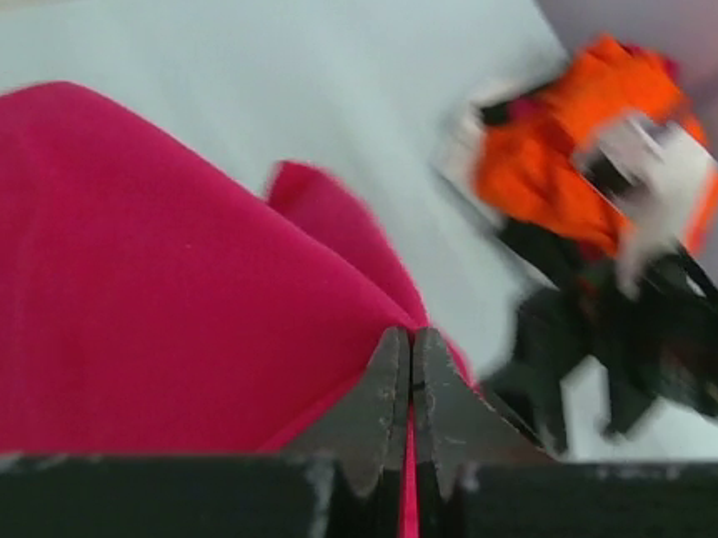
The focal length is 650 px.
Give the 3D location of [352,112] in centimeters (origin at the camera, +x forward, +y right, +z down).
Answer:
(56.7, -0.5, -13.6)

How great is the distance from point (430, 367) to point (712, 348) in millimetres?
216

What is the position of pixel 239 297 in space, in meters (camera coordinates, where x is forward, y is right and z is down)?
(0.182, -0.033, 0.008)

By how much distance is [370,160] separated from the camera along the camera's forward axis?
563 millimetres

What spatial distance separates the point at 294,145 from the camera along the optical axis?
532mm

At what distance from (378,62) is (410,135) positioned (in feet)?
0.24

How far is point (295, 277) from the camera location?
0.586 feet

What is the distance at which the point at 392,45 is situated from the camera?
0.61m

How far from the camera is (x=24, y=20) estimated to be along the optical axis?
46.4cm

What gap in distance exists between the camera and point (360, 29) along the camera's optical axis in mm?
596

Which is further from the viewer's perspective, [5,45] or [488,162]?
[488,162]

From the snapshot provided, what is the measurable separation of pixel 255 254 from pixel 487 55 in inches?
21.79

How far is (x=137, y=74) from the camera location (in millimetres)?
489

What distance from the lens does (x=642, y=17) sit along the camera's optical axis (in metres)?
0.69

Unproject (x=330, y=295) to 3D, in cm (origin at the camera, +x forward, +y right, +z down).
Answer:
(17.4, -0.7, 0.7)

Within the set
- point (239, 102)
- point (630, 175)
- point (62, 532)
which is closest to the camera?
point (62, 532)

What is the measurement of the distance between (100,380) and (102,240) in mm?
41

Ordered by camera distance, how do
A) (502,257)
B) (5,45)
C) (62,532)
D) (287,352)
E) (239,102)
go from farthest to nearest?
(502,257), (239,102), (5,45), (287,352), (62,532)

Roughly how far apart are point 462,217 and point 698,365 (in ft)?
1.09

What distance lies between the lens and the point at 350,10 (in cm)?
59.7

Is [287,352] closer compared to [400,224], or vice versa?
[287,352]

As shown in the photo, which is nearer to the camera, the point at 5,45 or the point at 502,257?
the point at 5,45

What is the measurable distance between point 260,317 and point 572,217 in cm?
42.0
